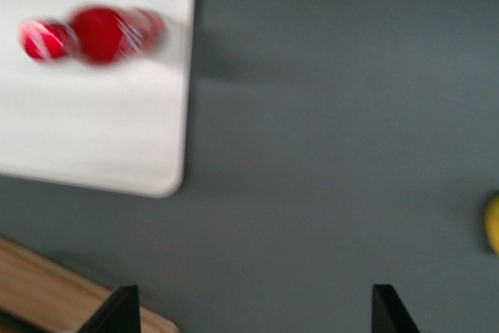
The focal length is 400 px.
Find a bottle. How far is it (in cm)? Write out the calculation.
Pixel: (101, 35)
Edge pixels: (91, 5), (91, 63)
Apparent size = 63 − 5 = 58 px
Physical size ≈ 4.2 cm
Depth = focal length × physical size / apparent size = 400 × 4.2 / 58 = 29.0 cm
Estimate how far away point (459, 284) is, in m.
0.508
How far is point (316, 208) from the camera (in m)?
0.481
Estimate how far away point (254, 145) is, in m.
0.459
